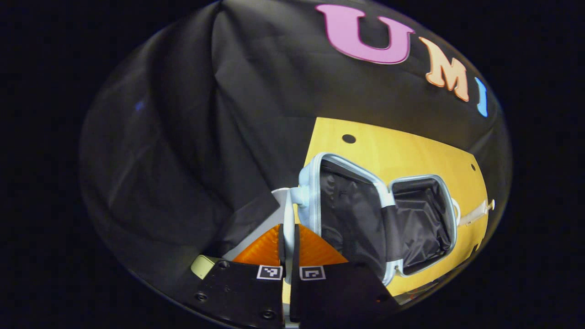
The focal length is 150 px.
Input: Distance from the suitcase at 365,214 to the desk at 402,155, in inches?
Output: My estimate is 14.6 inches.
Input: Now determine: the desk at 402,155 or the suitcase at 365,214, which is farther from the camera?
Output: The more distant is the desk.
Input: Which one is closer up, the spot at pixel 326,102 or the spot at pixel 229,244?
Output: That's the spot at pixel 326,102.
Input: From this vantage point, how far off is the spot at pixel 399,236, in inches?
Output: That's 9.3 inches.
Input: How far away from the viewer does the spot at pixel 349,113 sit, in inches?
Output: Roughly 22.3 inches.
